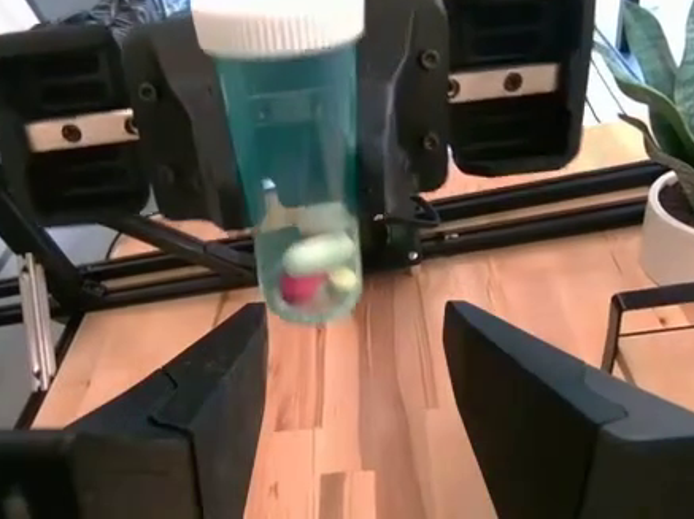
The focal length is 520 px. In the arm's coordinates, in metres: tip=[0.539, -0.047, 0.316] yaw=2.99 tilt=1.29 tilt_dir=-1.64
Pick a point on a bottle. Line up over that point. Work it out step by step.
Bottle: at (281, 156)
Spot straight below the gripper: below the picture
Error right in the picture ≈ -0.007 m
Error up in the picture ≈ 0.009 m
Picture right, in the arm's axes = (cos(yaw), sin(yaw)) = (cos(2.99), sin(2.99)) = (-0.989, 0.151)
Picture up, in the arm's axes = (-sin(yaw), cos(yaw)) = (-0.151, -0.989)
Move = error right × picture right + error up × picture up = -0.007 × (-0.989, 0.151) + 0.009 × (-0.151, -0.989) = (0.006, -0.010) m
Target = tip + move = (0.539, -0.047) + (0.006, -0.010) = (0.545, -0.057) m
Length of the move = √(0.006² + (-0.010)²) = 0.012 m
Lined up already (within 0.02 m)? 0.012 < 0.02, so yes
